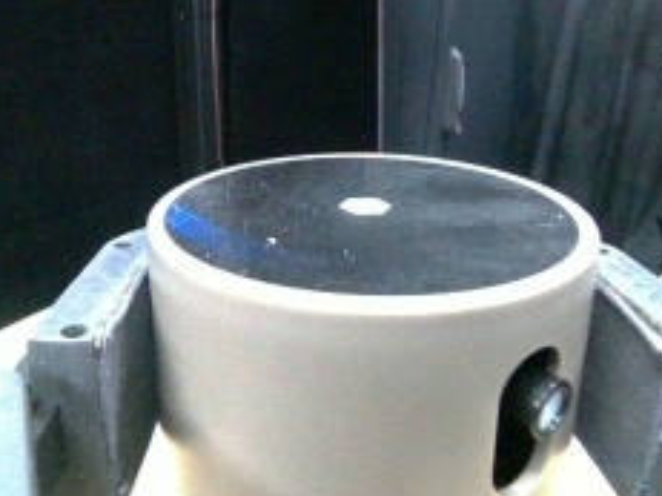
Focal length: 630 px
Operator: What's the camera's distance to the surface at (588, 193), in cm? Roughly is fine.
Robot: 196 cm
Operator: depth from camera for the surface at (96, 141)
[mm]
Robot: 1306 mm
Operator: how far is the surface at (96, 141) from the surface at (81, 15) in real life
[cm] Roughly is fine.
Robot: 26 cm
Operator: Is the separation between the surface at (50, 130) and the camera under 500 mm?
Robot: no
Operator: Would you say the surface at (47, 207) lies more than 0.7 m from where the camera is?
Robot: yes
